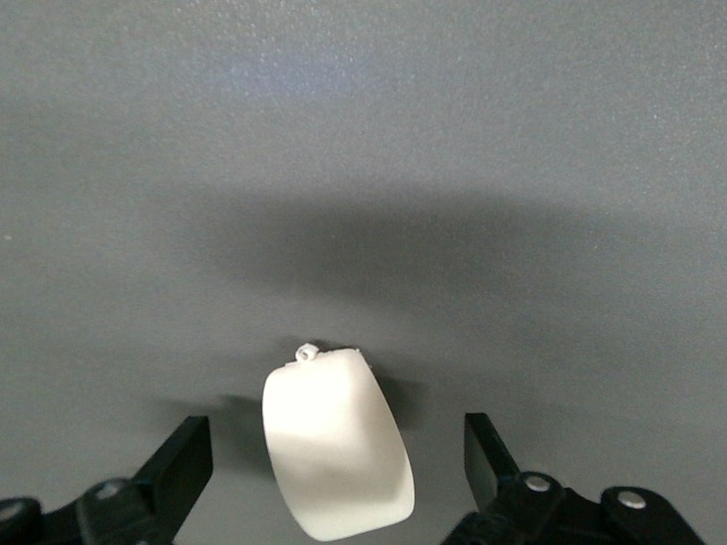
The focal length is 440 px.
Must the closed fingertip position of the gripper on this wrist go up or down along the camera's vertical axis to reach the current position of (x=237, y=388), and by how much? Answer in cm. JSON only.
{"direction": "up", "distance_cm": 2.2}

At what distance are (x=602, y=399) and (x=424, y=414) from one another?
0.065 metres

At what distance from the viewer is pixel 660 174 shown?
5.27 inches

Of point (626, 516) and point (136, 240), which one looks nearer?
point (626, 516)

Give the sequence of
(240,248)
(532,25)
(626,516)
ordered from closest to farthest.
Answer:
(626,516) < (532,25) < (240,248)

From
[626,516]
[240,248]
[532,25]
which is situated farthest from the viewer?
[240,248]

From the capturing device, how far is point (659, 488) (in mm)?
173

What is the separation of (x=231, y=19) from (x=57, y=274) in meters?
0.098

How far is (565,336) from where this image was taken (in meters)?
0.151

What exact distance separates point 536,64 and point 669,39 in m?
0.037

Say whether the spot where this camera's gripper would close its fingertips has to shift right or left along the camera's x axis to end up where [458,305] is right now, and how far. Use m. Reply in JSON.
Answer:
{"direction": "right", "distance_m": 0.041}

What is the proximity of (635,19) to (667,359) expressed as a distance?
0.362 ft

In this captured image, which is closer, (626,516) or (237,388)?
(626,516)

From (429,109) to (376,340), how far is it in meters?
0.076

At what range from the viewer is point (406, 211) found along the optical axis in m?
0.138

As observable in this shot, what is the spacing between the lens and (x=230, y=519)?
17.8 centimetres

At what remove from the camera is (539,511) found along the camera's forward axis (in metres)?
0.096

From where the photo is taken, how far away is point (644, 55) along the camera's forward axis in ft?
0.404

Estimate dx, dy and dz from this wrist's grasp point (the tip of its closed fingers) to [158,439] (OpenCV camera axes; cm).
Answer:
(-6.9, -0.1, 0.1)

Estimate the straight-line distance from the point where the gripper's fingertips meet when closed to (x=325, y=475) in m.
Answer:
0.034

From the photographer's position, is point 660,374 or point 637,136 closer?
point 637,136

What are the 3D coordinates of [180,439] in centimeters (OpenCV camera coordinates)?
(-5.6, 4.9, 13.2)

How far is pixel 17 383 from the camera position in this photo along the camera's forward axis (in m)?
0.157

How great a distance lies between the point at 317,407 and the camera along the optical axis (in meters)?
0.132

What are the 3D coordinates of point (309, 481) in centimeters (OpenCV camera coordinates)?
(-1.7, 6.1, 13.1)

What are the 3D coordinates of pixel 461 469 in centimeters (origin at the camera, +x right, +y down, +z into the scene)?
(3.7, 7.4, 17.0)

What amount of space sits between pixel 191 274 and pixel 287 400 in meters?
0.052
